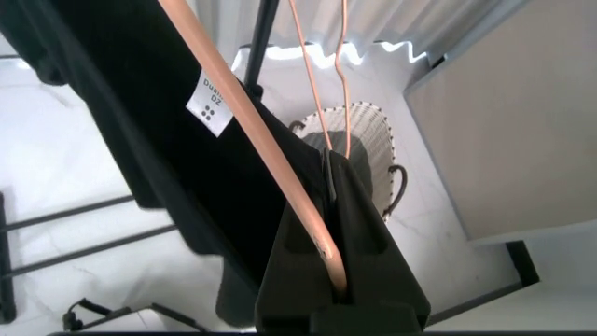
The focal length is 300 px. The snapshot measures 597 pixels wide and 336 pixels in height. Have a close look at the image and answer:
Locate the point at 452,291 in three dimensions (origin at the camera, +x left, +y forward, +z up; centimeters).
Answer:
(-67.1, 127.5, -52.2)

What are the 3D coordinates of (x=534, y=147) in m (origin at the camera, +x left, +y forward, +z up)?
(-0.862, 1.077, 0.076)

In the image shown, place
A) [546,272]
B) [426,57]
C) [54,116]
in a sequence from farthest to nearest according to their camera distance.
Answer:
1. [426,57]
2. [546,272]
3. [54,116]

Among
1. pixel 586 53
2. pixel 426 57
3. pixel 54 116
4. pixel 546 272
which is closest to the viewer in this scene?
pixel 586 53

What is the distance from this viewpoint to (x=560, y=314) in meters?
0.951

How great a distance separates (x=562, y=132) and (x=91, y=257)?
1610 mm

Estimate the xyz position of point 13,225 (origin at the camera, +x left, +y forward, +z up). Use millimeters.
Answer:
(884, 942, -177)

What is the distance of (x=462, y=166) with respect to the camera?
1.327 meters

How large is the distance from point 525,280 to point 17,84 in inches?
86.52

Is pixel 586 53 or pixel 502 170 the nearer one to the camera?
pixel 586 53

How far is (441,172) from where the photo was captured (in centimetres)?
141.7

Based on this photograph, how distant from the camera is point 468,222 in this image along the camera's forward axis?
1348 mm

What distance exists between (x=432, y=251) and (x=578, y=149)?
0.628 metres

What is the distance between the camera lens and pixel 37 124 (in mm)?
1048

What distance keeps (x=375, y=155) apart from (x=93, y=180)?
0.960 metres

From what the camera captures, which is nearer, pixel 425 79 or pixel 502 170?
pixel 502 170

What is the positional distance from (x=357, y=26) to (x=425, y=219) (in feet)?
2.988

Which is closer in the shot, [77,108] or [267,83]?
[77,108]

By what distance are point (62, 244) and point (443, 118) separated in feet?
5.103

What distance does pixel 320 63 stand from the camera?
1.442 m

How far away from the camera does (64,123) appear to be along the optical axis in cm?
107.1

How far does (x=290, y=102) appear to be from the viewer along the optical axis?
4.393 feet

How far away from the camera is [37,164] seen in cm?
101.2
